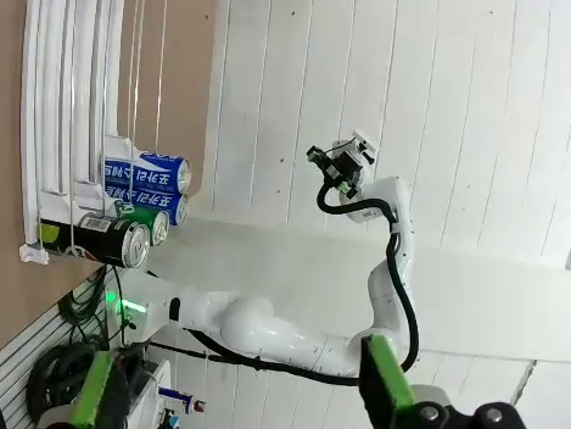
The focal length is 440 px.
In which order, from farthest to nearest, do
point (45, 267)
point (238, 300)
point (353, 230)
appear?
point (353, 230), point (238, 300), point (45, 267)

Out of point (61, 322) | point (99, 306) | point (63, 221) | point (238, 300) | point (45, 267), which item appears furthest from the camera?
point (238, 300)

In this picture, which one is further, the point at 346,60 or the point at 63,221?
the point at 346,60

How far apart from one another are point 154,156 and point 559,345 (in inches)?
95.06

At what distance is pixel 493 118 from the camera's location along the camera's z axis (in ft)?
6.151

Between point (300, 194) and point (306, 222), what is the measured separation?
14.2cm

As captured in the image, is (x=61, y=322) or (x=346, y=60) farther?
(x=346, y=60)

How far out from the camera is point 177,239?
2.257 metres

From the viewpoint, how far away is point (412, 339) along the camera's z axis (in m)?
0.976

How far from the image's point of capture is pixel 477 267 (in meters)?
2.049

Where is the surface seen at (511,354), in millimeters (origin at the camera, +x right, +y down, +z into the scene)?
(1255, 757, 2128)

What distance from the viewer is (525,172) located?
1921mm

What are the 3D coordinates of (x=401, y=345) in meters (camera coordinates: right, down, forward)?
(0.277, 0.309, 0.994)

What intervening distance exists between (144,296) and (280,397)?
1.724 meters

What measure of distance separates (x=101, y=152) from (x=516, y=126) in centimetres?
188.4

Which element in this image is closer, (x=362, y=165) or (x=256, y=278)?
(x=362, y=165)

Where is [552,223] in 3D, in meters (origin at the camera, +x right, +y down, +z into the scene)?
(1.360, 0.044, 1.966)

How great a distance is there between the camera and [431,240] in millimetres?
2085

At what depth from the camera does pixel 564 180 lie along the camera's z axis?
1.897 meters

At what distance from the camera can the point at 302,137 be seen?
2038mm

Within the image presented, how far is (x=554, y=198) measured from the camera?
1.928 m

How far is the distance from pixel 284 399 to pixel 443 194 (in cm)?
148.8

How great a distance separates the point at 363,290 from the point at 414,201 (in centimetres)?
50.2
